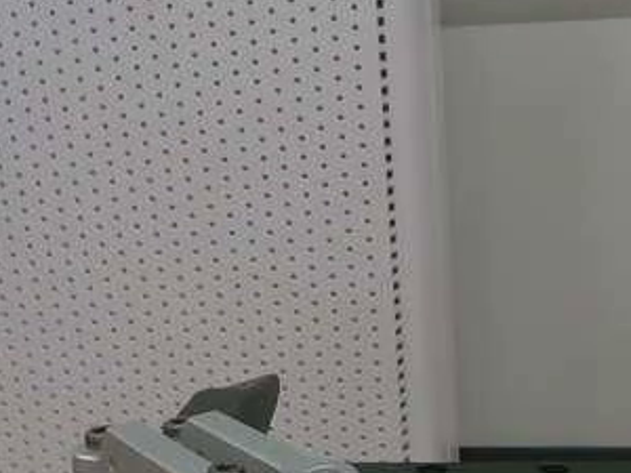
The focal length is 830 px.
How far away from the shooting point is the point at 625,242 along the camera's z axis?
1109 mm

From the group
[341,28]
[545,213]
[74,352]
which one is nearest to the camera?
[341,28]

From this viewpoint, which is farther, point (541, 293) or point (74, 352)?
point (541, 293)

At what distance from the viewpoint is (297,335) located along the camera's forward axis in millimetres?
738

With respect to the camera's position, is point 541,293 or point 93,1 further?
point 541,293

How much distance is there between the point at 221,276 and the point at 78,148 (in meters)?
0.163

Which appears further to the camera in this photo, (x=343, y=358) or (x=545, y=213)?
(x=545, y=213)

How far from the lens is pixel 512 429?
122.2cm

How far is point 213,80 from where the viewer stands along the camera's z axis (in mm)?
693

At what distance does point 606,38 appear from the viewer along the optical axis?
104.3 cm

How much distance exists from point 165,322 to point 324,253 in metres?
0.162

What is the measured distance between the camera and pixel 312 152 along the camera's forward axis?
2.265ft

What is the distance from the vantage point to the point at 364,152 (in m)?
0.680

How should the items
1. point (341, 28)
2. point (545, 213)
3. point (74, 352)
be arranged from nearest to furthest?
point (341, 28)
point (74, 352)
point (545, 213)

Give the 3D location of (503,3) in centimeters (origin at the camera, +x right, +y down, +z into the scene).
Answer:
(25.0, -31.0, 106.2)

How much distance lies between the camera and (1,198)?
0.767 m

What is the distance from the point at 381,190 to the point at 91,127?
0.253m

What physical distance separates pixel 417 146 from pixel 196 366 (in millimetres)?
283

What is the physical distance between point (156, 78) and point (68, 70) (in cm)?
7.7

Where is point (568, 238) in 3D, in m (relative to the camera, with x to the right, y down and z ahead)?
(0.356, 0.004, 1.126)

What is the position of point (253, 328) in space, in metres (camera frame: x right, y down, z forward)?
(-0.051, 0.081, 0.746)

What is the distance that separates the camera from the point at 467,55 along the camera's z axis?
1092 millimetres

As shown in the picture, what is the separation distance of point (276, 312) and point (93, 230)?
0.175 meters
